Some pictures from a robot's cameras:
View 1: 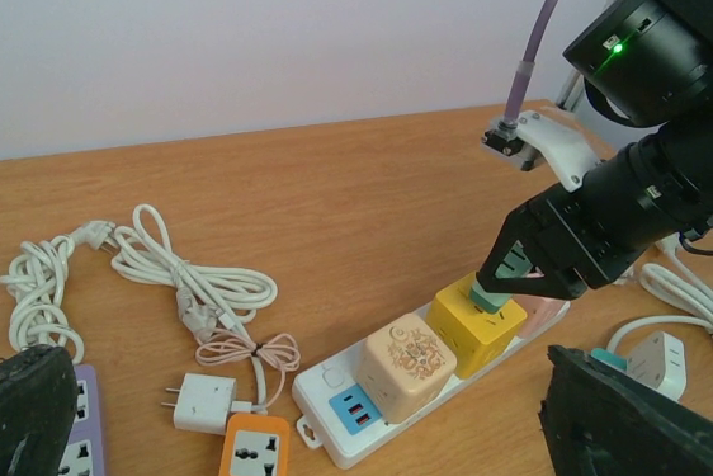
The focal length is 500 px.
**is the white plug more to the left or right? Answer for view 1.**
right

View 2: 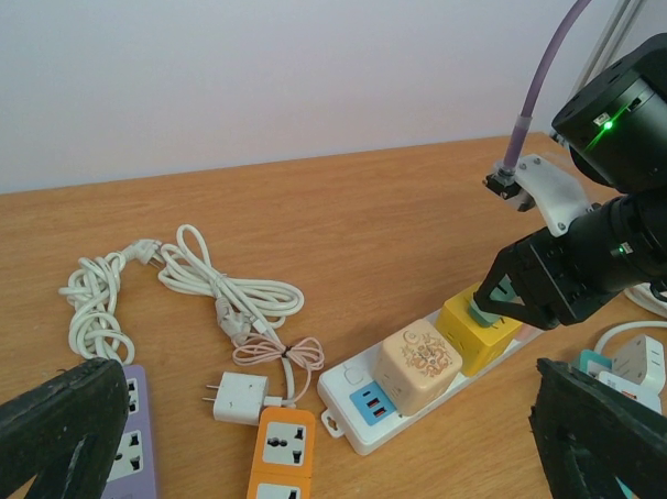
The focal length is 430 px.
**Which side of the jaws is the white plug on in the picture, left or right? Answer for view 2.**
right

